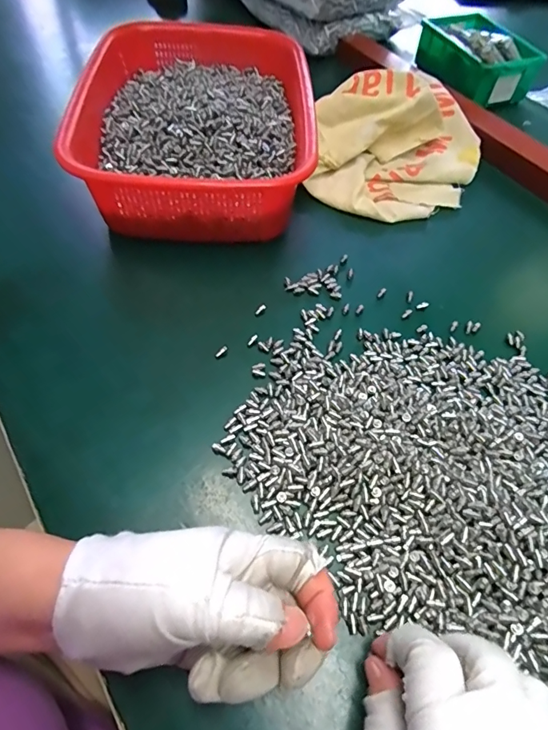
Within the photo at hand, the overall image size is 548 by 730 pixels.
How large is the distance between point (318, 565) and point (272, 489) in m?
0.071

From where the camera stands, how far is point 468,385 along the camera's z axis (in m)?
0.319

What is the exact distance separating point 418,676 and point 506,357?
0.804 feet

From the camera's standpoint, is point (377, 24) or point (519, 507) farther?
point (377, 24)

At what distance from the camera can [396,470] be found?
0.270 metres

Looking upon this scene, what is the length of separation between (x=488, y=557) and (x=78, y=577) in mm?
215

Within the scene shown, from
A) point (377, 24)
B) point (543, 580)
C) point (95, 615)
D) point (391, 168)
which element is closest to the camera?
point (95, 615)

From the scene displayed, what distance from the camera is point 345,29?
62.8cm

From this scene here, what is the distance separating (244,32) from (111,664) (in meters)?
0.586

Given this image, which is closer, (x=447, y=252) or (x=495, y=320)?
(x=495, y=320)

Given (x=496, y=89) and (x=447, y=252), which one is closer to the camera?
(x=447, y=252)

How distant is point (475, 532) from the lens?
246 mm

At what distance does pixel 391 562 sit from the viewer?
242mm

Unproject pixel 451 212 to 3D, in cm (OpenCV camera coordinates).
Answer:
(17.9, -15.2, 44.0)

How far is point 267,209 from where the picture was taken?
0.370 m

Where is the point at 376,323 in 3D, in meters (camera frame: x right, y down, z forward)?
(0.084, -0.033, 0.355)

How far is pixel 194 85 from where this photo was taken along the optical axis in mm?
441

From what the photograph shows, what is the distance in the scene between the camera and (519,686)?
17.0cm

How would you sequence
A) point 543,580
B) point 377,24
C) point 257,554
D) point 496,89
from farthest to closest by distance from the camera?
1. point 377,24
2. point 496,89
3. point 543,580
4. point 257,554

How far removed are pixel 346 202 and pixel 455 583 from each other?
346 mm

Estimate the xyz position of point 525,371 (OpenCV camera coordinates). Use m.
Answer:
(0.194, 0.005, 0.330)

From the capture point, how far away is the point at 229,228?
0.384m

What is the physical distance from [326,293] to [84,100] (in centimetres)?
27.3
